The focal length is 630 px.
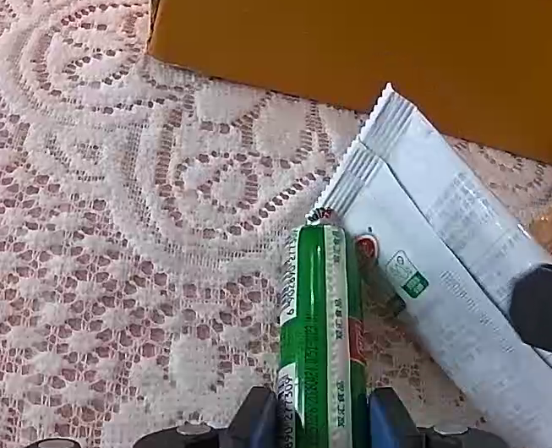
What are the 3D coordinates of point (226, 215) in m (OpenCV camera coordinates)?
(-0.016, -0.003, 0.197)

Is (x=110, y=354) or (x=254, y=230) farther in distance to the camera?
(x=254, y=230)

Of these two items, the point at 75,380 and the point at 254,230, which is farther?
the point at 254,230

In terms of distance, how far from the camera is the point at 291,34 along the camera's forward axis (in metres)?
0.21

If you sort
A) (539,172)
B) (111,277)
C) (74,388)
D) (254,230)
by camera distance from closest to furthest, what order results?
1. (74,388)
2. (111,277)
3. (254,230)
4. (539,172)

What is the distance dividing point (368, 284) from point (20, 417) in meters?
0.11

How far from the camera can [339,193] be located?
0.617ft

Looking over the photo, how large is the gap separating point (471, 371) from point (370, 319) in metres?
0.04

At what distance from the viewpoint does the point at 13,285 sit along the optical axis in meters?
0.16

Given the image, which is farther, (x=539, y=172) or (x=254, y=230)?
(x=539, y=172)

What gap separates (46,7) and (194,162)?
0.09 metres

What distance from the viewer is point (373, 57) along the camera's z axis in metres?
0.22

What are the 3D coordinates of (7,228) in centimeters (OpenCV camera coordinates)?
(-7.8, 0.1, 17.2)

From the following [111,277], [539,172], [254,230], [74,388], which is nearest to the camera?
[74,388]

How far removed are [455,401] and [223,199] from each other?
9.6 cm

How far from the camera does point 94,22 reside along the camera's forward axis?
229 mm

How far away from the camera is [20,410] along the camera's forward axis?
146mm

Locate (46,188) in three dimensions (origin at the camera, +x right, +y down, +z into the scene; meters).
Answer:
(-0.070, -0.011, 0.183)

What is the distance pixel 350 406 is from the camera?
5.53 inches

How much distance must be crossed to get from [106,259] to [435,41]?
132 millimetres

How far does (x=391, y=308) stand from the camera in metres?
0.19

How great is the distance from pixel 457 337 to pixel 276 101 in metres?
0.11

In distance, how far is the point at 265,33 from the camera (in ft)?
0.69
